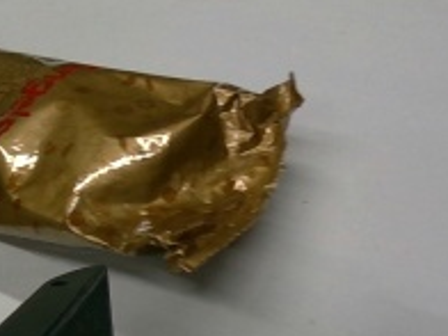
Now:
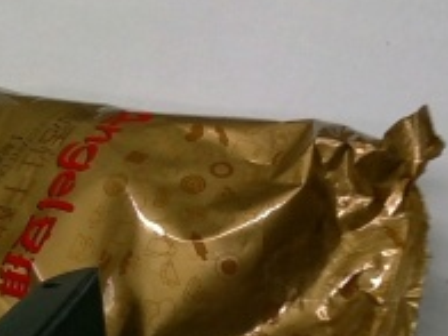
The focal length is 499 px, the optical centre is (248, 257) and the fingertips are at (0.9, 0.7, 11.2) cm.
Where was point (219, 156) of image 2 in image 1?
[145, 96]
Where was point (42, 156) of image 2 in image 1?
[10, 87]
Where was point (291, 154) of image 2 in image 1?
[197, 98]
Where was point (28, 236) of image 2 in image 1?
out of view
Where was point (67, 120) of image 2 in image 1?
[30, 64]
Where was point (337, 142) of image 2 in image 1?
[229, 92]
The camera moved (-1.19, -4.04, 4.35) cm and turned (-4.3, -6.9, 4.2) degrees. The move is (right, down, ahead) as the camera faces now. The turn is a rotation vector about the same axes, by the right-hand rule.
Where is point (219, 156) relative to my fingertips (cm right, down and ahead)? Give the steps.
Match in image 1: (145, 96)
Lens distortion: small
Without the rotation = (145, 96) rotated by (4.3, 6.9, -4.2) degrees = (192, 63)
Shift in y = 63 - 156 = -93 px
Pixels from centre = 63 - 257 = -194 px
Depth = (focal length · move down - pixels from centre · move ahead) / shift = (499 · (-4.04) - (-194) · 4.35) / (-93) = (-2015.96 - (-843.9)) / (-93) = -1172.06 / (-93) = 12.6 cm
Right of the camera = (x - centre x) · depth / focal length = (219 - 248) · 12.6 / 499 = -0.7 cm
Down from the camera = (y - centre y) · depth / focal length = (156 - 257) · 12.6 / 499 = -2.6 cm
Offset = (right, down, depth) - fingertips = (-0.7, -2.6, 12.6) - (0.9, 0.7, 11.2) = (-1.6, -3.3, 1.4) cm
Between the fingers? no
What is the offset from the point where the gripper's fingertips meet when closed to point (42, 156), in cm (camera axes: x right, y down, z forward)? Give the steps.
Match in image 1: (10, 87)
Lens distortion: small
Without the rotation = (10, 87) rotated by (4.3, 6.9, -4.2) degrees = (62, 69)
Shift in y = 69 - 156 = -87 px
Pixels from centre = 69 - 257 = -188 px
Depth = (focal length · move down - pixels from centre · move ahead) / shift = (499 · (-4.04) - (-188) · 4.35) / (-87) = (-2015.96 - (-817.8)) / (-87) = -1198.16 / (-87) = 13.8 cm
Right of the camera = (x - centre x) · depth / focal length = (42 - 248) · 13.8 / 499 = -5.7 cm
Down from the camera = (y - centre y) · depth / focal length = (156 - 257) · 13.8 / 499 = -2.8 cm
Offset = (right, down, depth) - fingertips = (-5.7, -2.8, 13.8) - (0.9, 0.7, 11.2) = (-6.6, -3.5, 2.6) cm
Between the fingers? no
